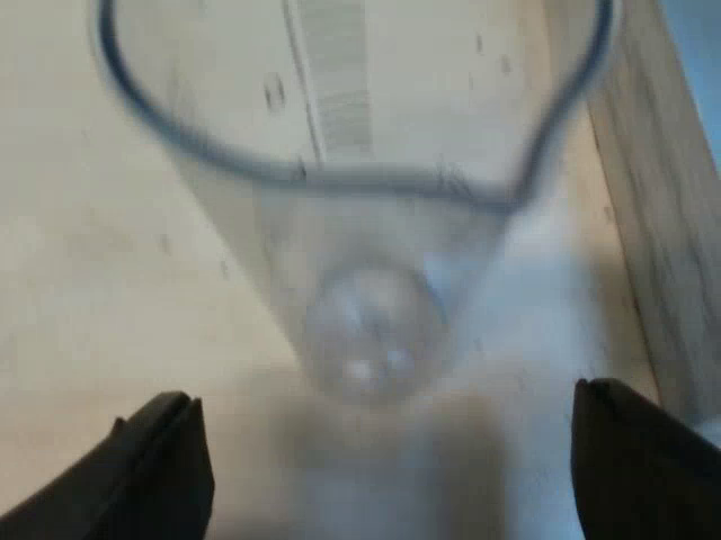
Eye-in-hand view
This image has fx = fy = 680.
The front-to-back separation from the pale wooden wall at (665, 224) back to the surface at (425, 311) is 0.02 m.
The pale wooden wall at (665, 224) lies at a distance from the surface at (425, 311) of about 0.06 m.
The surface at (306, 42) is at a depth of 0.22 m.
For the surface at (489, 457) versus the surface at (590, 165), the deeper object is the surface at (590, 165).
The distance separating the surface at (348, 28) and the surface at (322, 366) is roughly 0.11 m.
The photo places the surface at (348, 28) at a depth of 0.22 m.
